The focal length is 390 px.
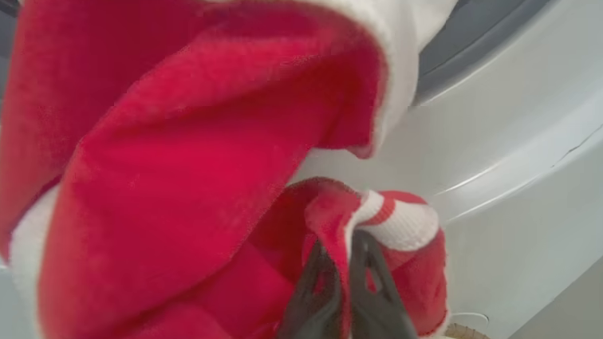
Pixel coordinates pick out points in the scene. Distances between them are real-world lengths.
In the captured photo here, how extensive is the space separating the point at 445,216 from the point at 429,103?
0.073 m

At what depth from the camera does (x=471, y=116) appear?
18.1 centimetres

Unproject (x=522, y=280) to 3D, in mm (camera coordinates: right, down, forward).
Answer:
(173, 87, 288)

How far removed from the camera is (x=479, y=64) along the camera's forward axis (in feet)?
0.525

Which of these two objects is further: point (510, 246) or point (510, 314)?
point (510, 314)

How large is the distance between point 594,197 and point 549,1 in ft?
0.441

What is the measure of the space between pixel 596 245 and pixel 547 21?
0.200 metres

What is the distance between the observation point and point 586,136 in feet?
0.599

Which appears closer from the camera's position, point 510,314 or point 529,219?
point 529,219

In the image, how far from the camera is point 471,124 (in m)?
0.185

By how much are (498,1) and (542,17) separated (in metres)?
0.020

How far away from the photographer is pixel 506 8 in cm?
14.4

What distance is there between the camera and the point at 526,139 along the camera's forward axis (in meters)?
0.191

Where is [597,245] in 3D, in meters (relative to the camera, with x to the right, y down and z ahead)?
(0.217, 0.056, 0.263)

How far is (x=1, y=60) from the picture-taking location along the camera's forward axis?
0.486 ft

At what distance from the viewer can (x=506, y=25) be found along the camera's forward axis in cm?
14.6

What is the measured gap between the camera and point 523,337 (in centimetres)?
42.9

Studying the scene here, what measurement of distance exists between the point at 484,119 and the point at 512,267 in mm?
143

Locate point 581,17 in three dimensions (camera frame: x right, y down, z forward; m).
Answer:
(0.115, -0.063, 0.149)

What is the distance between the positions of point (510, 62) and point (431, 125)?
0.144 ft
